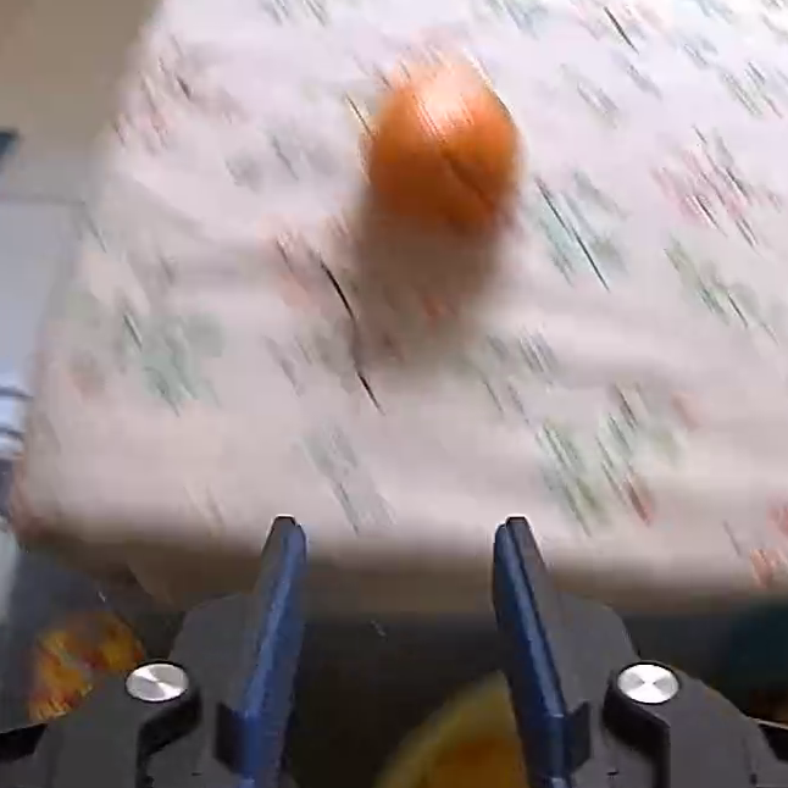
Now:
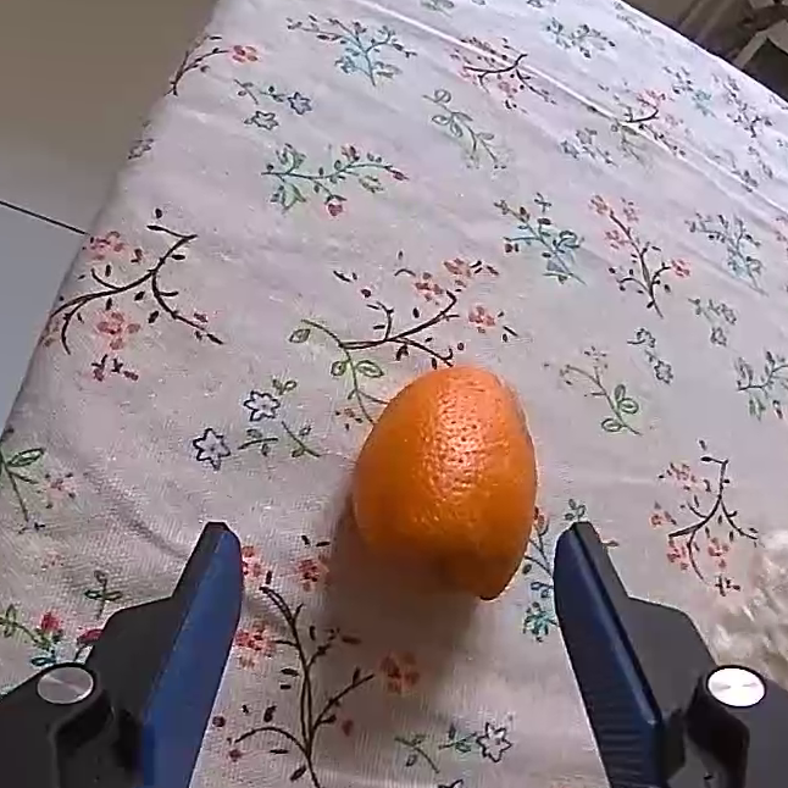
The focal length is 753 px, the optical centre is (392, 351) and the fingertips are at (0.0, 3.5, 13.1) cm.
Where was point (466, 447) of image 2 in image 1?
[440, 106]
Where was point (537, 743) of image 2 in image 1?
[580, 350]
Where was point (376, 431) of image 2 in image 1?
[378, 134]
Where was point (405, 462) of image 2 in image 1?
[399, 134]
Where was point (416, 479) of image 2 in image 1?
[408, 139]
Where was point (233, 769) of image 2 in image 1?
[293, 396]
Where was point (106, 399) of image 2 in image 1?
[158, 163]
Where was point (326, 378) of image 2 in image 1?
[335, 119]
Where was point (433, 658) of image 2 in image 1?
[468, 296]
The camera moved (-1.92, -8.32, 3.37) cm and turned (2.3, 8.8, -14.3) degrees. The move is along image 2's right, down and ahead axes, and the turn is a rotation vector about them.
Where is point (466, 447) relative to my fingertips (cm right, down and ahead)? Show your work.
Match in image 1: (440, 106)
Lens distortion: small
Without the rotation = (440, 106) rotated by (-2.3, -8.8, 14.3) degrees = (380, 144)
Shift in y = 144 - 447 = -303 px
Pixels from centre = 144 - 351 = -207 px
Depth = (focal length × move down - pixels from centre × move ahead) / shift = (753 × (-8.32) - (-207) × 3.37) / (-303) = (-6264.96 - (-697.59)) / (-303) = -5567.37 / (-303) = 18.4 cm
Right of the camera = (x - centre x) × depth / focal length = (466 - 392) × 18.4 / 753 = 1.8 cm
Down from the camera = (y - centre y) × depth / focal length = (447 - 351) × 18.4 / 753 = 2.3 cm
From the fingertips = (right, down, depth) - fingertips = (1.8, 2.3, 18.4) - (0.0, 3.5, 13.1) = (1.8, -1.2, 5.3) cm
Between the fingers? no
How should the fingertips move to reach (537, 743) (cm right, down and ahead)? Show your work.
Match in image 1: (580, 350)
Lens distortion: too large to triangulate
Depth ≈ 17.5 cm
Right of the camera ≈ 3.8 cm
Down from the camera ≈ 10.2 cm
From the fingertips = (right, down, depth) - fingertips = (3.8, 10.2, 17.5) - (0.0, 3.5, 13.1) = (3.8, 6.7, 4.4) cm
Between the fingers? no
